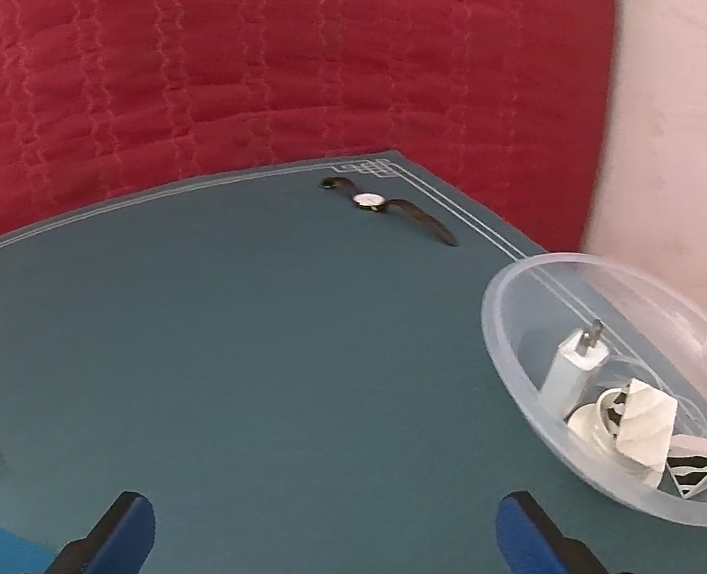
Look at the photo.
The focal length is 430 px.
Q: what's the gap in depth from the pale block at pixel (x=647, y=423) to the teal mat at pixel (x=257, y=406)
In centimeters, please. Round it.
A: Approximately 6 cm.
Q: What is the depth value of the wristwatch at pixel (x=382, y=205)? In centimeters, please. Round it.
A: Approximately 41 cm.
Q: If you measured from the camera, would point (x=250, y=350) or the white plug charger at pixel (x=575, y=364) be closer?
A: The white plug charger at pixel (x=575, y=364).
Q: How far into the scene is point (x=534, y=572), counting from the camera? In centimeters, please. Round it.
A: Approximately 8 cm.
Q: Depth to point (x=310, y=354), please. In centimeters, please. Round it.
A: Approximately 25 cm.
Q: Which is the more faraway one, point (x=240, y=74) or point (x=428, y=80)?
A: Point (x=428, y=80).
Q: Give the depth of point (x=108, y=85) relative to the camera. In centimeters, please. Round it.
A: Approximately 42 cm.
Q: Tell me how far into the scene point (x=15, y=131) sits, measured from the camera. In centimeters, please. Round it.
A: Approximately 38 cm.
